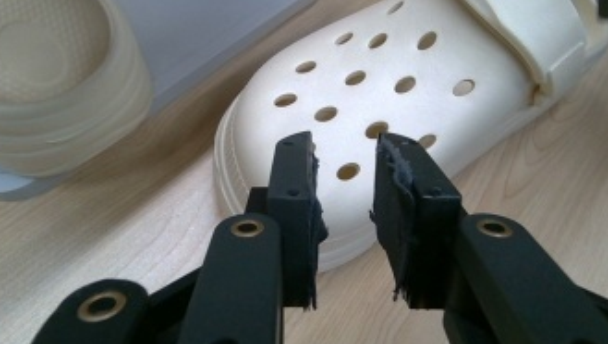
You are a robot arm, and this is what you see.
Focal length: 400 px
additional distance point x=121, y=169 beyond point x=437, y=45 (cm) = 3
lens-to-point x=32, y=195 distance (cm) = 19
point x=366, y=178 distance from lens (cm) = 15
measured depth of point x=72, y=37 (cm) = 18
